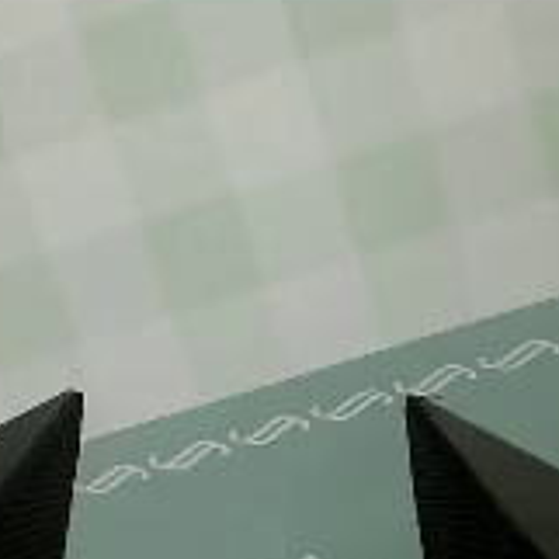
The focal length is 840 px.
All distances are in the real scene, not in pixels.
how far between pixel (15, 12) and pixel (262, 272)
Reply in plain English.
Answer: I'd say 13.6 centimetres.
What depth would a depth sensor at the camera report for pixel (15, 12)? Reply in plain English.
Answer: Roughly 31.4 centimetres.
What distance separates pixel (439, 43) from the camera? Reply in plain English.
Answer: Looks like 31.6 centimetres.
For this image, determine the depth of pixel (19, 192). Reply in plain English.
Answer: Somewhere near 32.3 centimetres.
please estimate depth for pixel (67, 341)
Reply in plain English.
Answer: About 33.1 centimetres.
